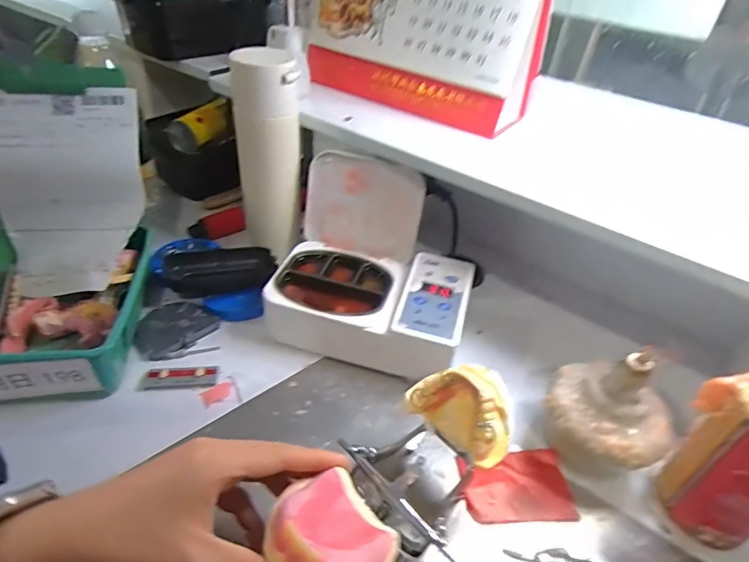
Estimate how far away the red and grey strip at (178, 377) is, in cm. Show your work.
Opposite edges: (140, 380), (218, 376)
True size ~ 6.8 cm
Size in the image = sqrt((218 - 140)**2 + (380 - 376)**2) = 78 px
Focal length ~ 480 px
Distance = focal length * true size / size in the image = 480 * 6.8 / 78 = 41.8 cm
